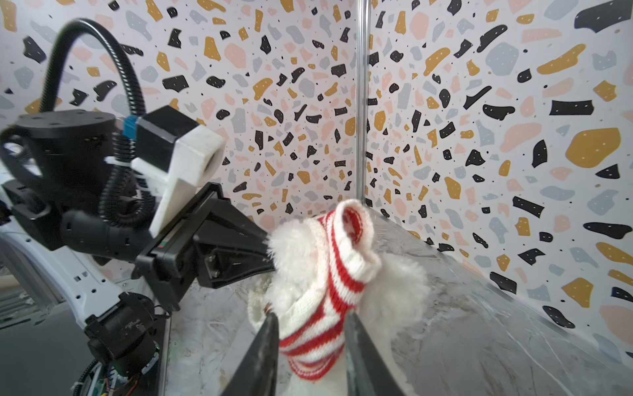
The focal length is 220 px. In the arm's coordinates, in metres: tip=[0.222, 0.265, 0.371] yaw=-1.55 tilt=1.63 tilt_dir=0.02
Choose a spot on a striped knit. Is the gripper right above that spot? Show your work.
Striped knit: pixel (311, 325)
Spot straight below the gripper: below the picture
Offset right in the picture: about -0.002 m
Offset up in the picture: about 0.035 m
Picture right, in the arm's axes = (cos(yaw), sin(yaw)) = (cos(-1.55), sin(-1.55)) = (0.021, -1.000)
Picture up, in the arm's axes = (-sin(yaw), cos(yaw)) = (1.000, 0.021)
Move = offset right * picture right + offset up * picture up = -0.002 * (0.021, -1.000) + 0.035 * (1.000, 0.021) = (0.035, 0.003) m
New position = tip + move = (0.222, 0.265) + (0.035, 0.003) = (0.257, 0.268) m
Distance to move = sqrt(0.035^2 + 0.003^2) = 0.035 m
Lined up (within 0.02 m)? 0.035 >= 0.02, so no
